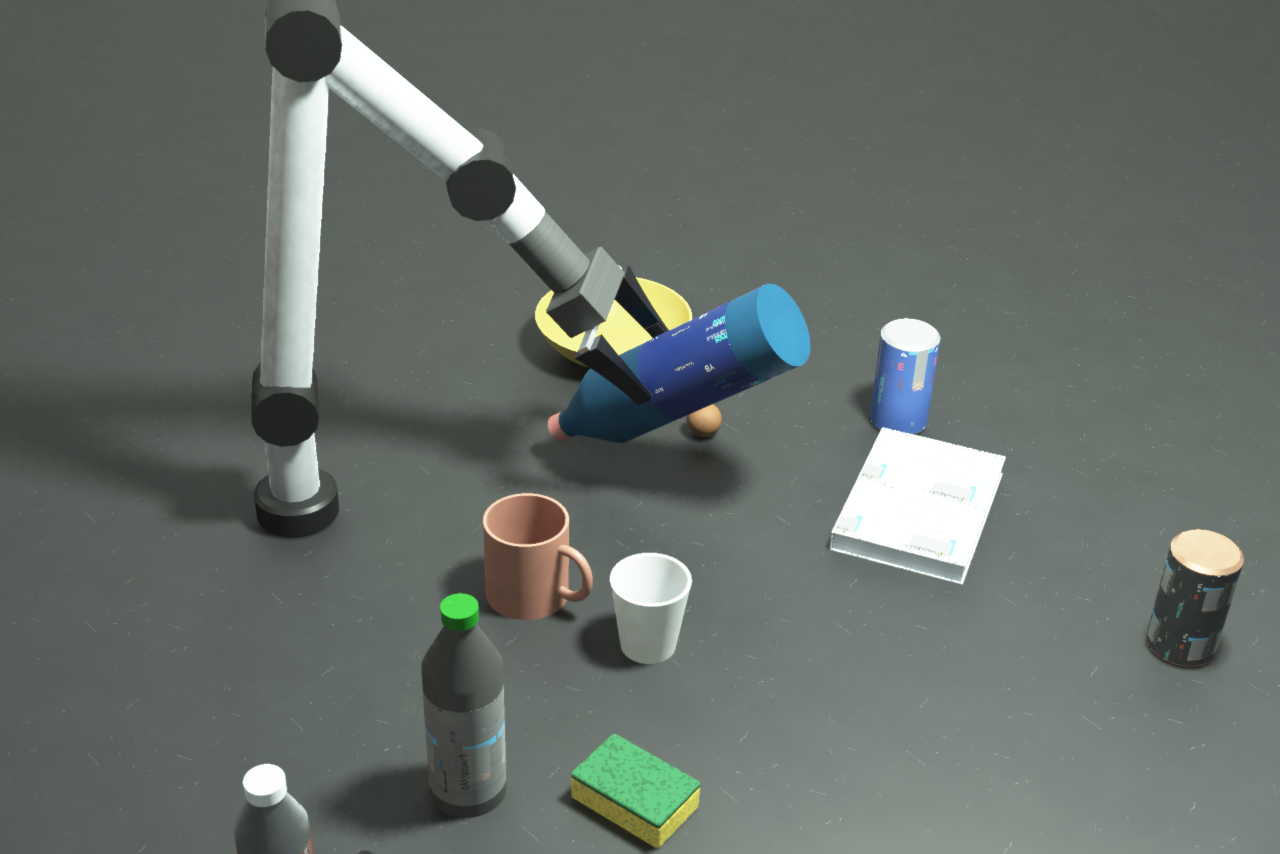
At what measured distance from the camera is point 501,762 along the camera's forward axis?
139.2 centimetres

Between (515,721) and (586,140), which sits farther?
(586,140)

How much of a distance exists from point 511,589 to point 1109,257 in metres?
1.076

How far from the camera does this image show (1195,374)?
6.579ft

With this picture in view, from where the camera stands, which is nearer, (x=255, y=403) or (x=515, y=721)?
(x=515, y=721)

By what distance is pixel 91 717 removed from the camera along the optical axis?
1486mm

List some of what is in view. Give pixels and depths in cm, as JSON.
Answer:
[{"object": "mug", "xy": [531, 567], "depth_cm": 157.1}]

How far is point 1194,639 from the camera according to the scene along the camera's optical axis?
1.554 metres

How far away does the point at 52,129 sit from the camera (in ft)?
8.131

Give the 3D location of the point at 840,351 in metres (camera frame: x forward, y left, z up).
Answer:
(2.026, -0.247, 0.093)

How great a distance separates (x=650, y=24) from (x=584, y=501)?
1373 mm

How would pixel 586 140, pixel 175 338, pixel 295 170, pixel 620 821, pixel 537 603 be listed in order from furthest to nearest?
1. pixel 586 140
2. pixel 175 338
3. pixel 537 603
4. pixel 295 170
5. pixel 620 821

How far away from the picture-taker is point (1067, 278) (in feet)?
7.186

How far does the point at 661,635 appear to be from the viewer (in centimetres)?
153.7

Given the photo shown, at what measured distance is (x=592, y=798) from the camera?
1403mm

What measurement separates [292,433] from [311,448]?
46 mm

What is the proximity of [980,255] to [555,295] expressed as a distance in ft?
2.646

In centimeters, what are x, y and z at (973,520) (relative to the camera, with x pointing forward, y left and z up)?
(171.8, -34.8, -9.8)
